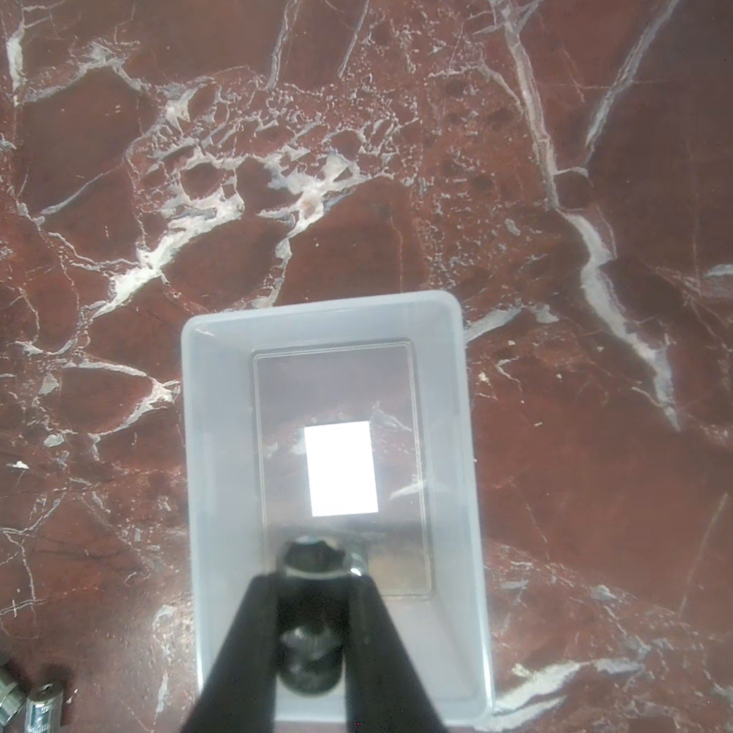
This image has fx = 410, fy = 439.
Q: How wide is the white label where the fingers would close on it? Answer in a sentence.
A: The white label has a width of 3.6 centimeters.
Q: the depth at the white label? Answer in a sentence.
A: In camera coordinates, the white label has a depth of 22.6 centimeters.
